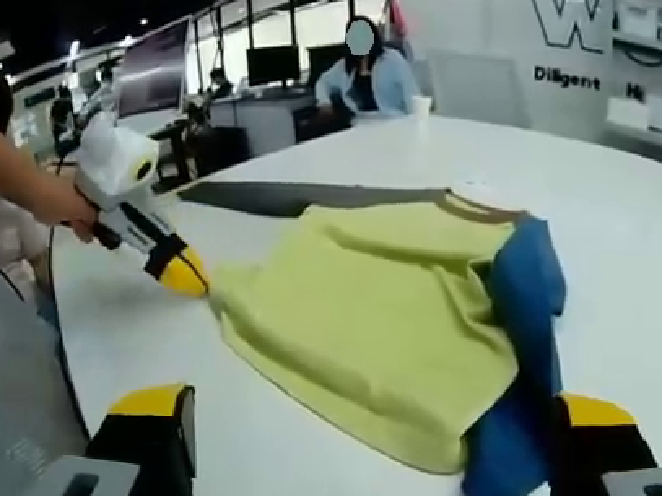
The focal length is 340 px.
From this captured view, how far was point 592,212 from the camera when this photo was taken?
1.325 feet

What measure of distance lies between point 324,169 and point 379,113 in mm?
1581

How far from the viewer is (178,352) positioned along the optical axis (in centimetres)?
26.7

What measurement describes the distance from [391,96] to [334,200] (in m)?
1.722

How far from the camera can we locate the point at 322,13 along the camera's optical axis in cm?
354.0

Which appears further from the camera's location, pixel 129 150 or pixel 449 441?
pixel 129 150

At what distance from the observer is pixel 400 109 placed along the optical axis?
1956mm

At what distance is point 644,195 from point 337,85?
2.041 m

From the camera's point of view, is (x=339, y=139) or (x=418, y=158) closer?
(x=418, y=158)

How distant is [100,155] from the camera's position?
0.257 meters

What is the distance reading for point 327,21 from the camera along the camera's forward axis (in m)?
3.550

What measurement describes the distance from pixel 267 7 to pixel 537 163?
4.963 meters

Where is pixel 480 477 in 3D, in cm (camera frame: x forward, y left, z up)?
(14.0, -7.5, -12.4)

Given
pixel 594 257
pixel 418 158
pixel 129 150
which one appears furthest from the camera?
pixel 418 158

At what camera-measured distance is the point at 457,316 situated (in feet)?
0.866

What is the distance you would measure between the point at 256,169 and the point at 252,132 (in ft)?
6.503

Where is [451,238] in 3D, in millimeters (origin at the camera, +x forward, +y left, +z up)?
(374, -136, 11)

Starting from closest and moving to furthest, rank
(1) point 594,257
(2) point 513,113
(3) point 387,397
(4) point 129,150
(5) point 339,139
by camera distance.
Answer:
1. (3) point 387,397
2. (4) point 129,150
3. (1) point 594,257
4. (5) point 339,139
5. (2) point 513,113

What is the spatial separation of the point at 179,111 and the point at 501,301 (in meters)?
0.727

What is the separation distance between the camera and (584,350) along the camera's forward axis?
0.210 m

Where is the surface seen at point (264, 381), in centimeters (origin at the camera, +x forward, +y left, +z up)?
(23.5, 5.0, -9.7)

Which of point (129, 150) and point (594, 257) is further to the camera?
point (594, 257)

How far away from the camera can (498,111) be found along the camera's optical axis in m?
1.191
